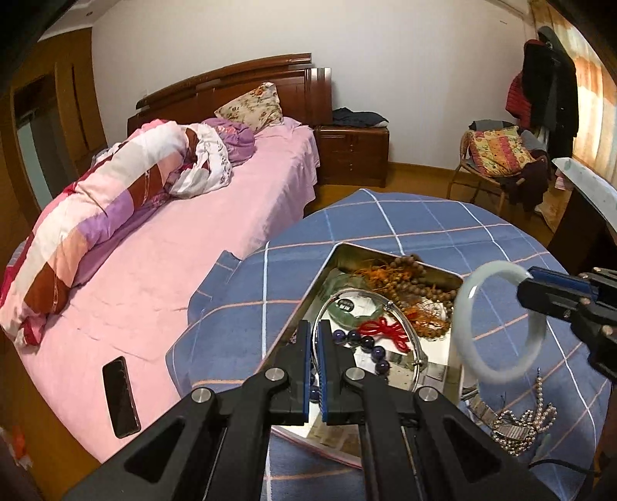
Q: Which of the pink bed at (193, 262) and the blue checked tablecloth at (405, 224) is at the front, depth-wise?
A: The blue checked tablecloth.
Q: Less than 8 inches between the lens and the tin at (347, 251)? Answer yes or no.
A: No.
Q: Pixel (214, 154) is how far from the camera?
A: 34.5 inches.
